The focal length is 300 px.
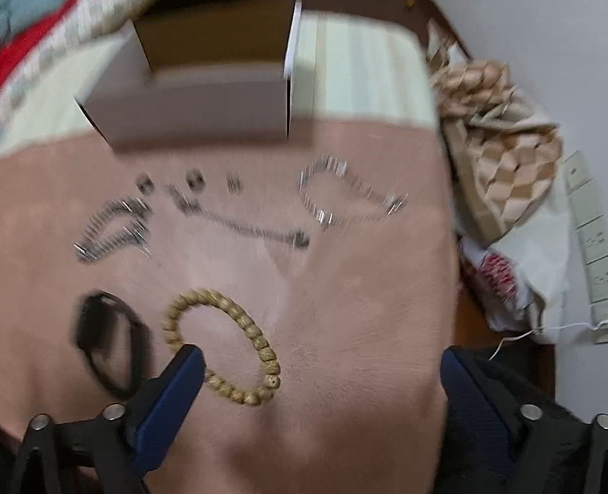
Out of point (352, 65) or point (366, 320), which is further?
point (352, 65)

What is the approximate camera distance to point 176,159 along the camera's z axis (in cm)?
23.6

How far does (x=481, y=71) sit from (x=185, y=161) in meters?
0.66

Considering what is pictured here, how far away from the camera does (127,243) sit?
21.0 cm

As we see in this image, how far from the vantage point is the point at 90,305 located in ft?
0.56

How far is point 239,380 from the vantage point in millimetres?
181

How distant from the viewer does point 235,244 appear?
0.21 meters

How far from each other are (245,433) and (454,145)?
621 millimetres

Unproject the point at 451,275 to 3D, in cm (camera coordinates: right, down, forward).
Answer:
(11.5, 2.1, 21.6)

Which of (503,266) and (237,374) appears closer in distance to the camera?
(237,374)

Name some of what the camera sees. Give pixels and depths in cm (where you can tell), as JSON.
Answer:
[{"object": "clear bead bracelet", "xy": [347, 195]}, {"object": "wooden bead bracelet", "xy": [220, 345]}, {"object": "black watch", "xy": [108, 342], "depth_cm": 18.3}, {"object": "power strip", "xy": [594, 245]}, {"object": "thin chain", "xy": [242, 228]}, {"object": "open white cardboard box", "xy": [206, 101], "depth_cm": 21.0}]

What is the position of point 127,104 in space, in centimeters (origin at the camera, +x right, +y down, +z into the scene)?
(-14.9, -12.1, 20.1)

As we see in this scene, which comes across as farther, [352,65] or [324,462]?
[352,65]

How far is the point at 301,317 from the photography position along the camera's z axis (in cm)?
19.7

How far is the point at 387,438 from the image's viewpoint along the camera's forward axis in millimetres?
170

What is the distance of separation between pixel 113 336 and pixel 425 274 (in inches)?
9.33

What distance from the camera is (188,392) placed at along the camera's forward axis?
0.09 m

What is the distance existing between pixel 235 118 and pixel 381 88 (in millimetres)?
151
